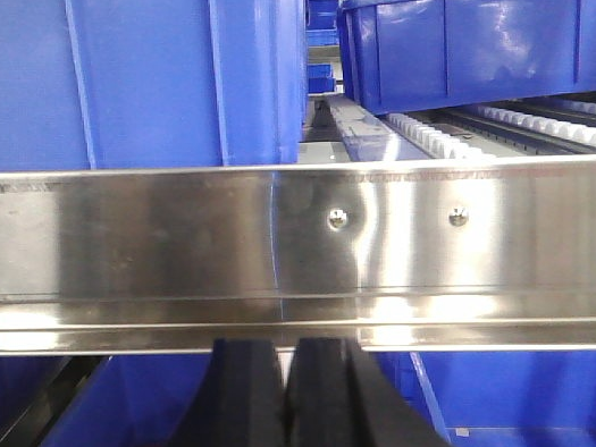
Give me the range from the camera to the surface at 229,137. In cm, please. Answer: Roughly 28 cm
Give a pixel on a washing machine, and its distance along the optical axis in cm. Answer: I can't find the washing machine in this picture.
